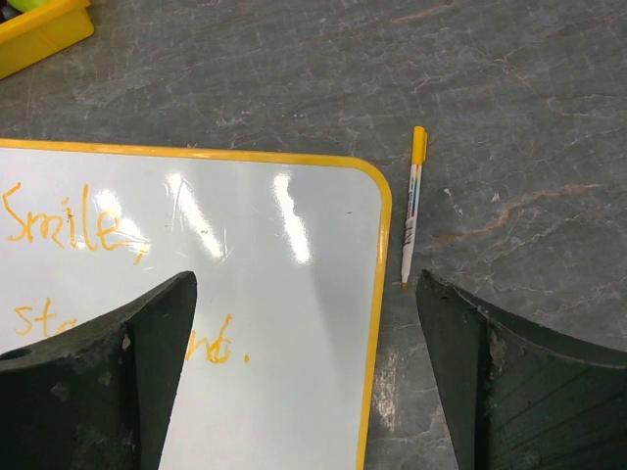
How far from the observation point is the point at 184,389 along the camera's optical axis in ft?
0.951

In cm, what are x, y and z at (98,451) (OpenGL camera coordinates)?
(-4.6, -4.6, -8.1)

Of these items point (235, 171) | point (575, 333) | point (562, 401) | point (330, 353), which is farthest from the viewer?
point (575, 333)

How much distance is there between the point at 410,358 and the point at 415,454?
82 millimetres

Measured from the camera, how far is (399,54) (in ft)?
1.431

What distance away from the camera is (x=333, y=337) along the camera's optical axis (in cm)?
25.1

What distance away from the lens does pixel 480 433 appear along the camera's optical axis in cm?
9.7

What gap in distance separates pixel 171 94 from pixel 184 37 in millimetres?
81

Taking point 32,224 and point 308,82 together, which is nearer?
point 32,224

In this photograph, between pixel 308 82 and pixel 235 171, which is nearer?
pixel 235 171

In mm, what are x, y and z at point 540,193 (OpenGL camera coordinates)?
(230, 42, -381)

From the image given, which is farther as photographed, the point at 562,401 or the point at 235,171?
the point at 235,171

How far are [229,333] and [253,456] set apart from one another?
0.113m

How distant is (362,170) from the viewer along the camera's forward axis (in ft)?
0.702

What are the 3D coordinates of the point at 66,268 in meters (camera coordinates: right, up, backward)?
(-0.176, -0.024, -0.272)

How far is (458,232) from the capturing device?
38.0cm

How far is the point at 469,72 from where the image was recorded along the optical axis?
422 mm

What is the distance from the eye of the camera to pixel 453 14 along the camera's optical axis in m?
0.443

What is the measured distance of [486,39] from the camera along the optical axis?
0.430 m

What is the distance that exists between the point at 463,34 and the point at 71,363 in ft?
1.624

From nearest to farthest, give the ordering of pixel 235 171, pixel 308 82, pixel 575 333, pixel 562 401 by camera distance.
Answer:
pixel 562 401
pixel 235 171
pixel 575 333
pixel 308 82

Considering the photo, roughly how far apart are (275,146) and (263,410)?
0.268 meters
